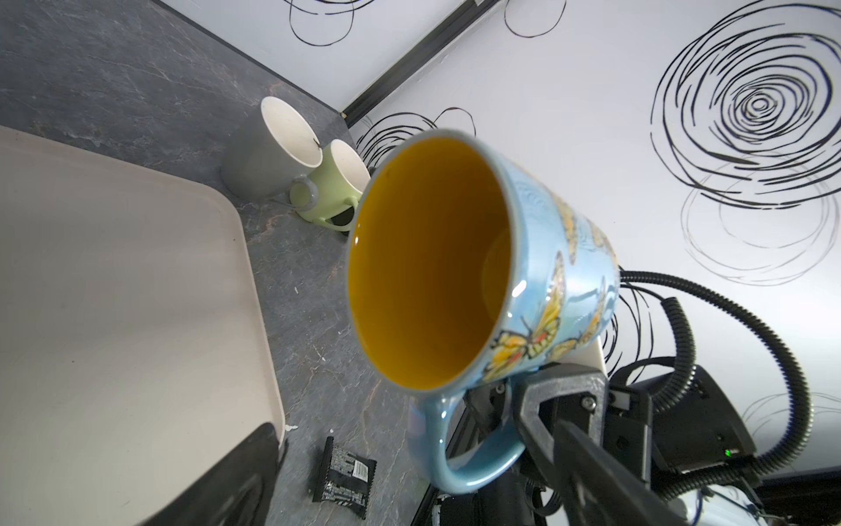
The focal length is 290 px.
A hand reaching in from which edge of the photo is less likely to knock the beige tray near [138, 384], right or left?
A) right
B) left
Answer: A)
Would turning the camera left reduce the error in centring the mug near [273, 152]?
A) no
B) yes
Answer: B)
